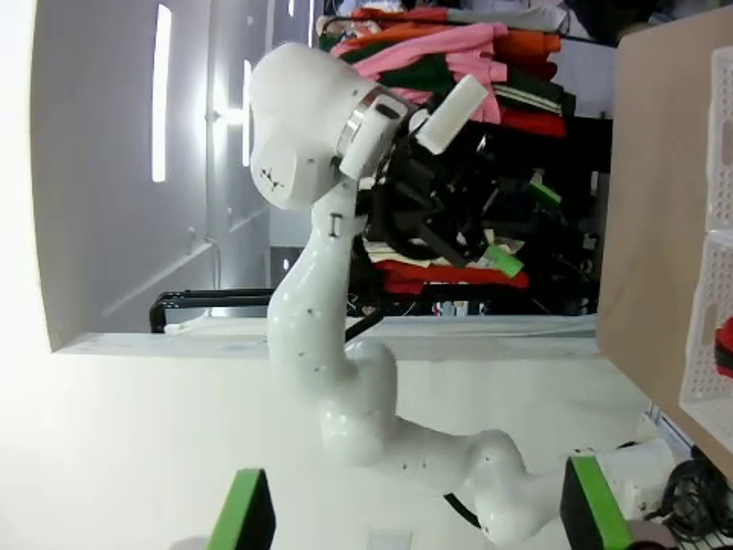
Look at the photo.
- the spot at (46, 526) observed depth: 2.10 meters
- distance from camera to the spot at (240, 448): 1.99 meters
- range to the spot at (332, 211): 0.64 meters
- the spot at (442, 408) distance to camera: 2.00 meters
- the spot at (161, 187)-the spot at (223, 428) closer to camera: the spot at (223, 428)
